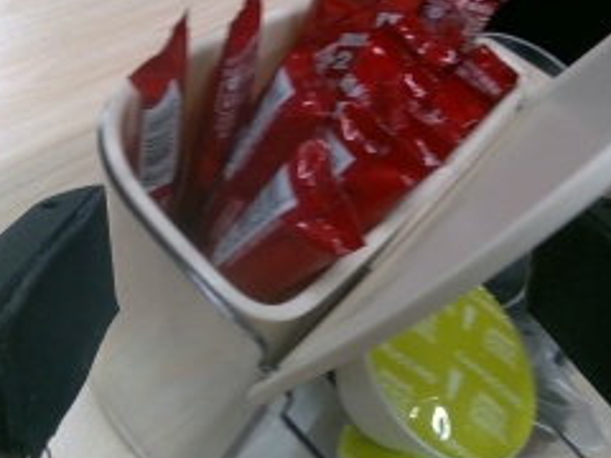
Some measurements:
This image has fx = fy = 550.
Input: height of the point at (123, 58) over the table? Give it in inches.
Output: 0.0
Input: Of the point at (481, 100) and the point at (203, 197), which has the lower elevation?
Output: point at (203, 197)
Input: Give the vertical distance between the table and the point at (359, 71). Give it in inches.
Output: 5.5
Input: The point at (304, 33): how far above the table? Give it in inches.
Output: 5.4
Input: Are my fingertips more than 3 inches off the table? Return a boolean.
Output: True
